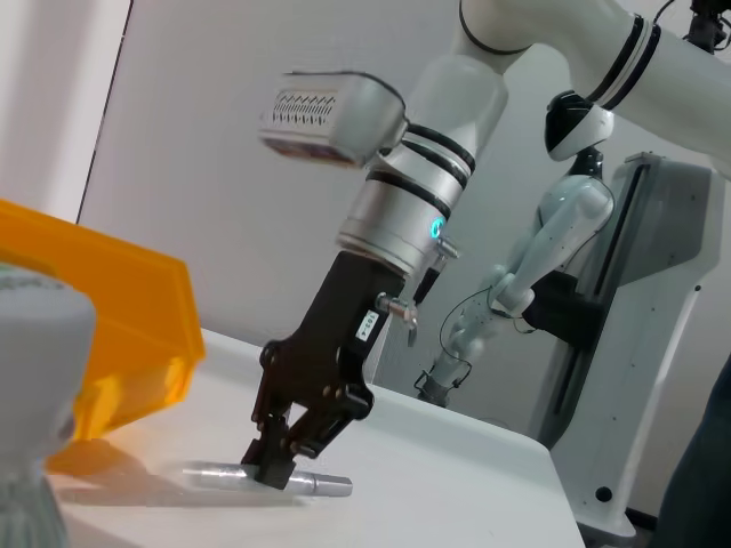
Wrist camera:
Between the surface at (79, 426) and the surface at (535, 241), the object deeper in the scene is the surface at (535, 241).
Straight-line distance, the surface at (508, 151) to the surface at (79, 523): 1.99 meters.
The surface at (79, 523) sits 0.36 meters from the camera.
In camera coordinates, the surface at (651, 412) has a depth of 1.89 meters.
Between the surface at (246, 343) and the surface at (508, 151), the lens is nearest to the surface at (246, 343).
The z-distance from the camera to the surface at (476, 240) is 2.23 meters.
